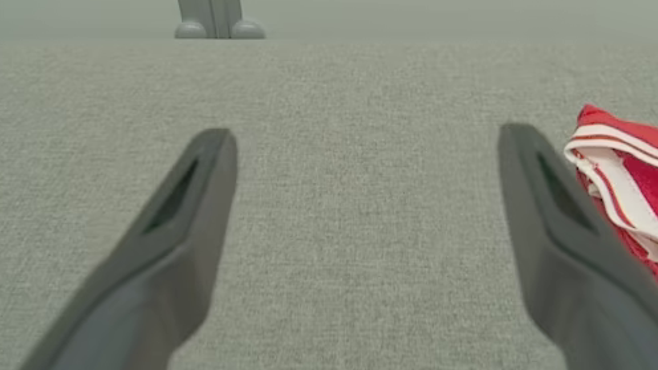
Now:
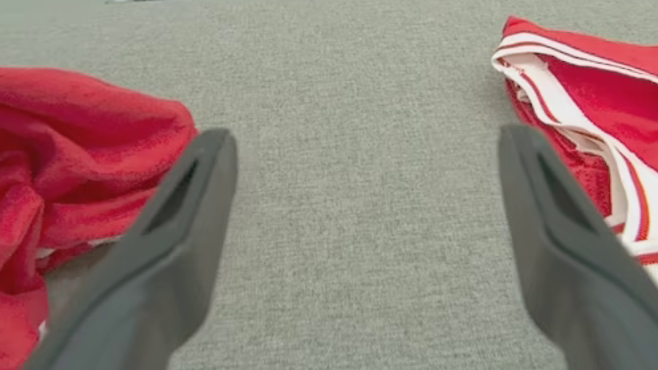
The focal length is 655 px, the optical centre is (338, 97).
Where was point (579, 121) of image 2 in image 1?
[653, 227]
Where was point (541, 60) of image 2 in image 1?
[617, 155]
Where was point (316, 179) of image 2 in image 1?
[375, 258]
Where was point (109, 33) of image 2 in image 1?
[180, 75]
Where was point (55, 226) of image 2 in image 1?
hidden
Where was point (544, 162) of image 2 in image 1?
on the gripper
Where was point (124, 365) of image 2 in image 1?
on the gripper
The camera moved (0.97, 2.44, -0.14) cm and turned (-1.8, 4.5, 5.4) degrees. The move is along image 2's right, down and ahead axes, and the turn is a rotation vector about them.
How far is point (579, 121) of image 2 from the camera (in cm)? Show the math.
In image 1: (653, 227)
Lens distortion: small
Without the rotation = (653, 227) rotated by (1.8, -4.5, -5.4) degrees = (600, 175)
Shift in y = 175 - 121 = 54 px
Pixels from centre = 175 - 97 = 78 px
Depth = (focal length * move down - pixels from centre * move ahead) / shift = (655 * 2.44 - 78 * (-0.14)) / 54 = (1598.2 - (-10.92)) / 54 = 1609.12 / 54 = 29.8 cm
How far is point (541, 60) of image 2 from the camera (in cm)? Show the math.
In image 1: (617, 155)
Lens distortion: small
Without the rotation = (617, 155) rotated by (1.8, -4.5, -5.4) degrees = (561, 110)
Shift in y = 110 - 60 = 50 px
Pixels from centre = 110 - 97 = 13 px
Depth = (focal length * move down - pixels from centre * move ahead) / shift = (655 * 2.44 - 13 * (-0.14)) / 50 = (1598.2 - (-1.82)) / 50 = 1600.02 / 50 = 32.0 cm
